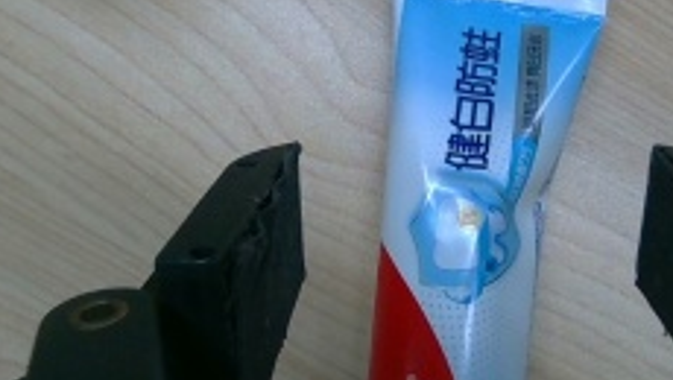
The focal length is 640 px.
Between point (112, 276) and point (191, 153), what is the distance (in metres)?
0.038

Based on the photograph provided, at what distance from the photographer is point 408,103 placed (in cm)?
15.7

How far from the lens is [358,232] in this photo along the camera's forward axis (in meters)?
0.176

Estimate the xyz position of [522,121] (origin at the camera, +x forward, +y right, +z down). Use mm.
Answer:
(153, 46, -17)

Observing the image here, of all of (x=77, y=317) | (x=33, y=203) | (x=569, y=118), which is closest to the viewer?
(x=77, y=317)

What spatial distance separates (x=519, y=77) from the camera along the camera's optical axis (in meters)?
0.158

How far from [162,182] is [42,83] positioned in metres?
0.043

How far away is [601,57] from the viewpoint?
0.174 metres

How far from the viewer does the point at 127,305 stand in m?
0.071

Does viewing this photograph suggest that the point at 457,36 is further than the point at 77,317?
Yes

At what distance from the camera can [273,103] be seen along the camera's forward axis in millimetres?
179

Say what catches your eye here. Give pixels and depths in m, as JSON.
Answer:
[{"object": "toothpaste tube", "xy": [463, 282], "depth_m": 0.144}]

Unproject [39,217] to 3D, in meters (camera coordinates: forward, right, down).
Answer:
(0.182, -0.078, 0.007)

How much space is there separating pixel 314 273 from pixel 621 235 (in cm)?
8.6

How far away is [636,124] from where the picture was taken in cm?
17.2

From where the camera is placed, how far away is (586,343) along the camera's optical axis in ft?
0.562

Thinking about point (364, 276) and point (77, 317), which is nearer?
point (77, 317)

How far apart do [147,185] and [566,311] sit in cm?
12.0
